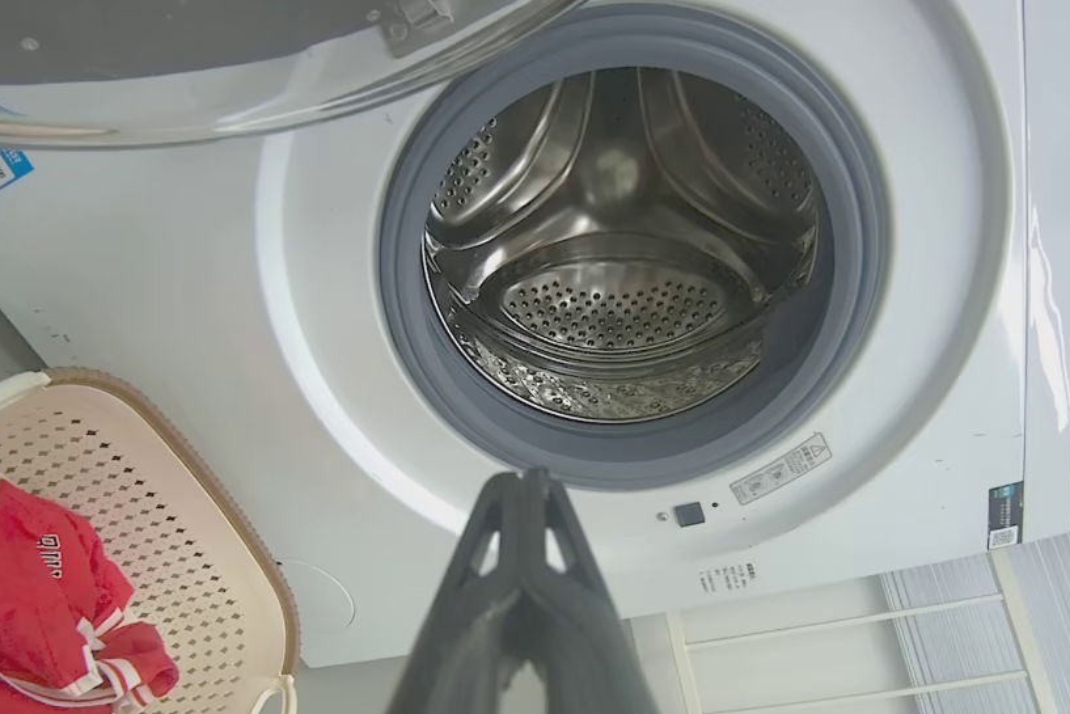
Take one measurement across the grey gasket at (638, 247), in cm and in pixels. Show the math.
Actual size ≈ 34.6 cm
Opposite edges: (411, 379), (856, 121)
Apparent size = sqrt((856 - 411)^2 + (379 - 121)^2) = 514 px
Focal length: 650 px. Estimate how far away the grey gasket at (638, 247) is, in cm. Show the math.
Distance = focal length * actual size / apparent size = 650 * 34.6 / 514 = 43.8 cm
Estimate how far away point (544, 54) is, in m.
0.377
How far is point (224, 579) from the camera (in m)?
0.551
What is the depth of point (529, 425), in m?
0.553
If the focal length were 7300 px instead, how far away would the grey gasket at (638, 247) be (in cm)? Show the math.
Distance = focal length * actual size / apparent size = 7300 * 34.6 / 514 = 491.4 cm
